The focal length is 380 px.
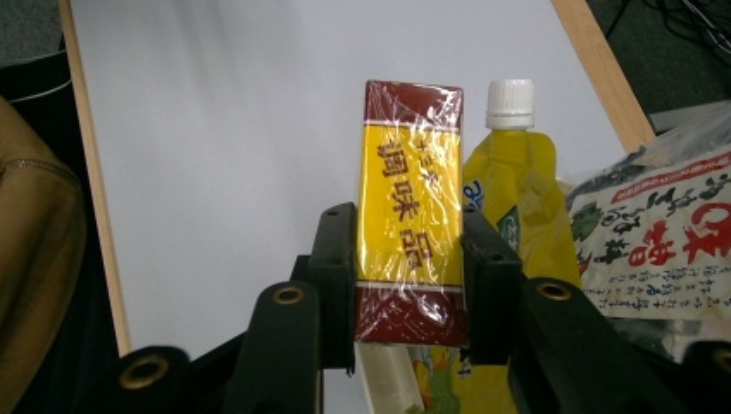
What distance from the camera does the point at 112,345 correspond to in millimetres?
347

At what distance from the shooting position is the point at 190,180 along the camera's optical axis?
0.321 metres

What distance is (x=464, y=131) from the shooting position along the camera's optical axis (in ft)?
1.257

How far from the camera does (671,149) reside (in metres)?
0.225

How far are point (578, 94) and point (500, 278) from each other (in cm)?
43.3

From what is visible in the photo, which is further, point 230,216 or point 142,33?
point 142,33

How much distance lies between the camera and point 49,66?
1.257 feet

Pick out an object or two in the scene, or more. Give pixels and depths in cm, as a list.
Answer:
- yellow spout pouch [514,202]: 16.8 cm
- printed bag [664,233]: 18.8 cm
- cream bin [387,380]: 28.5 cm

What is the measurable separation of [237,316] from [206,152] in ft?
0.473

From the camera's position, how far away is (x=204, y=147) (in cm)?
33.1

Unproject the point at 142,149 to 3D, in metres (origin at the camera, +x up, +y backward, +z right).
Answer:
(0.050, -0.321, -0.192)

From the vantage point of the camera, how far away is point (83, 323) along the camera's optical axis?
347mm

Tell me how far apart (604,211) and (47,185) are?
445 mm

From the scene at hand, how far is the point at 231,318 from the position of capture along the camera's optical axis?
29.8cm

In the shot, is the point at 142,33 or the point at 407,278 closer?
the point at 407,278

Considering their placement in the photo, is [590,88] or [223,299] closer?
[223,299]

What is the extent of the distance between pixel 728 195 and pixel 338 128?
0.277 meters

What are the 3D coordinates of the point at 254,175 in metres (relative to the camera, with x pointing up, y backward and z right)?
(0.028, -0.332, -0.098)
